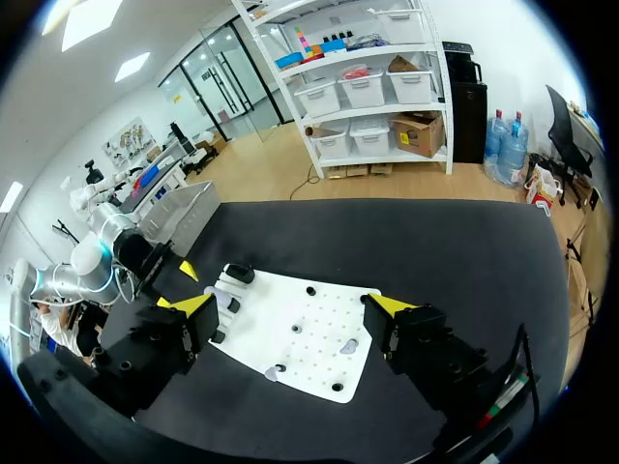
Has the spot at pixel column 404, row 136 got more than 22 in of space between it and the camera?
yes

Tell me the distance from the viewpoint to the board at column 319, row 333. No need to be exact.
10 in

Report the depth difference of the spot at pixel column 322, row 157 with respect to the spot at pixel column 274, row 371. No need to be exact.
59 in

Measure how far the board at column 319, row 333 and the spot at pixel column 171, row 77 are from each other. No need to be exact.
199 in

Find the depth of the spot at pixel column 299, row 384. No need to be exact.
8 in

Between the spot at pixel column 371, row 229 and the spot at pixel column 171, row 77, which is at greater depth?
the spot at pixel column 171, row 77

